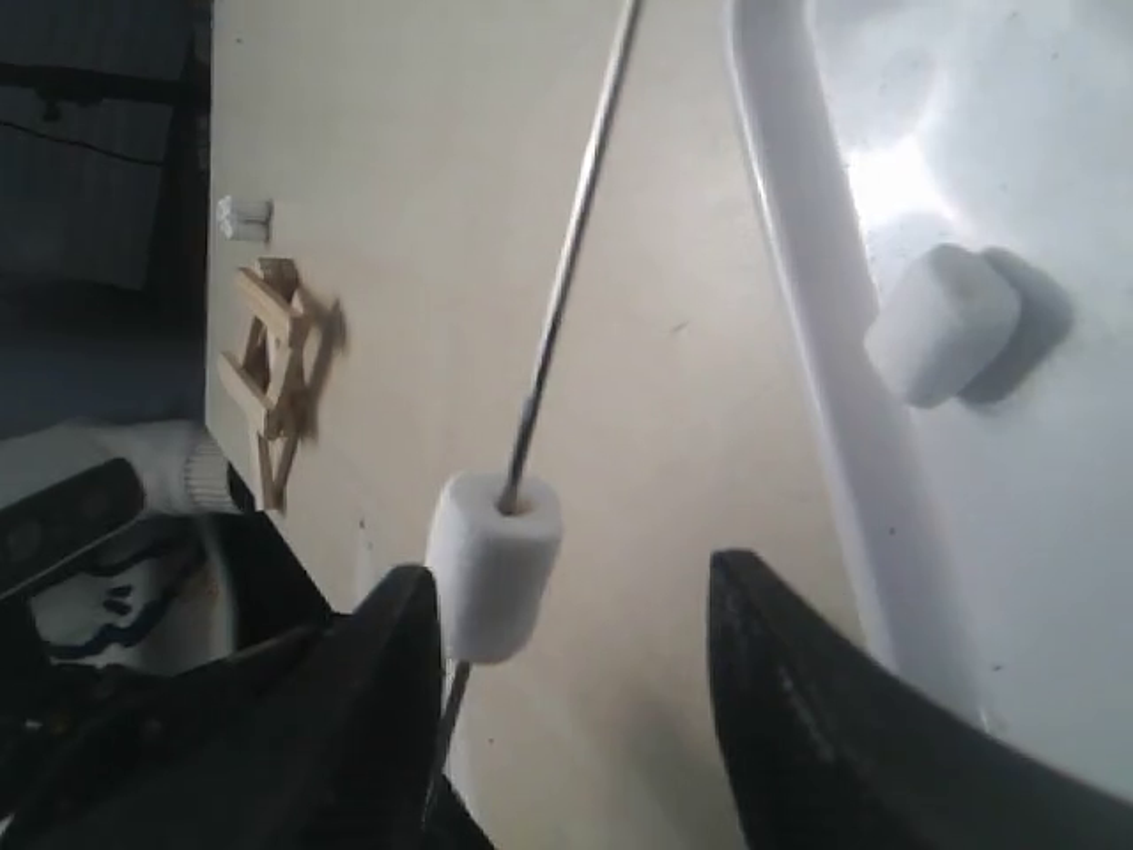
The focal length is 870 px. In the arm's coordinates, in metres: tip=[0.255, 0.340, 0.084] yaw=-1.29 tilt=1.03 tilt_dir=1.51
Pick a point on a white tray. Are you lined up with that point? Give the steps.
White tray: pixel (832, 355)
Where the gripper would land if lowered straight down: (980, 550)
Offset right in the picture ≈ -0.034 m
Offset up in the picture ≈ 0.037 m
Picture right, in the arm's axes = (cos(yaw), sin(yaw)) = (cos(-1.29), sin(-1.29)) = (0.277, -0.961)
Picture up, in the arm's axes = (-sin(yaw), cos(yaw)) = (0.961, 0.277)
Move = offset right × picture right + offset up × picture up = -0.034 × (0.277, -0.961) + 0.037 × (0.961, 0.277) = (0.026, 0.043) m
Goal = tip + move = (0.255, 0.340) + (0.026, 0.043) = (0.281, 0.383) m
Distance to move = √(0.026² + 0.043²) = 0.050 m
Lined up (within 0.02 m)? 0.050 ≥ 0.02, so no
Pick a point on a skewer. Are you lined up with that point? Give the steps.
Skewer: pixel (567, 266)
Where the gripper would land if lowered straight down: (980, 550)
Offset right in the picture ≈ -0.146 m
Offset up in the picture ≈ 0.062 m
Picture right, in the arm's axes = (cos(yaw), sin(yaw)) = (cos(-1.29), sin(-1.29)) = (0.277, -0.961)
Picture up, in the arm's axes = (-sin(yaw), cos(yaw)) = (0.961, 0.277)
Move = offset right × picture right + offset up × picture up = -0.146 × (0.277, -0.961) + 0.062 × (0.961, 0.277) = (0.019, 0.157) m
Goal = tip + move = (0.255, 0.340) + (0.019, 0.157) = (0.274, 0.497) m
Distance to move = √(0.019² + 0.157²) = 0.158 m
Lined up (within 0.02 m)? 0.158 ≥ 0.02, so no
